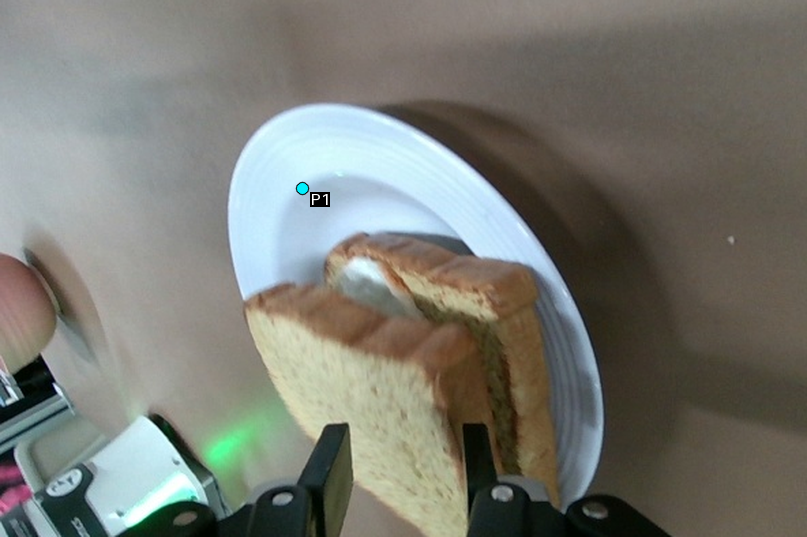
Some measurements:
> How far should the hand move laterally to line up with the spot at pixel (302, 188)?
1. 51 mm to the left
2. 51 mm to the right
1.
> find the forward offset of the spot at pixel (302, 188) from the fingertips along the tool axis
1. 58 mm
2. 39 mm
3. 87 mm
3.
